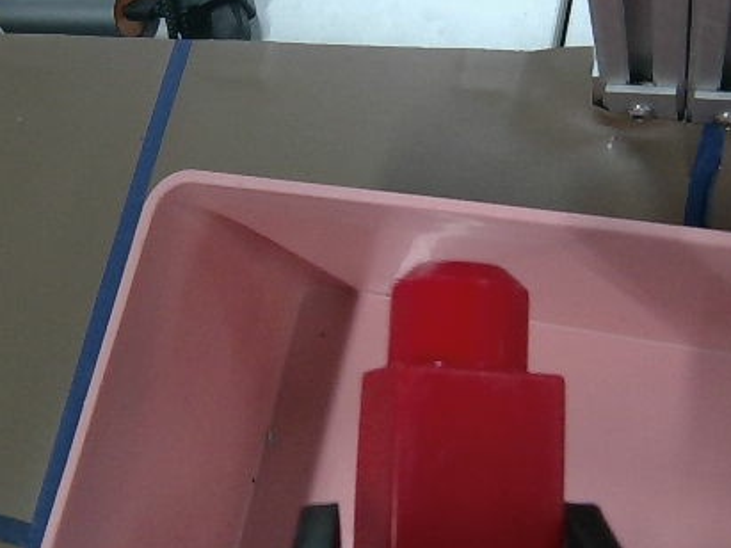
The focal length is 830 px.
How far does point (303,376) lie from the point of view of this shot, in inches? Around 13.2 inches.
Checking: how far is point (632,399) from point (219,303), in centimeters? Around 15.0 centimeters.
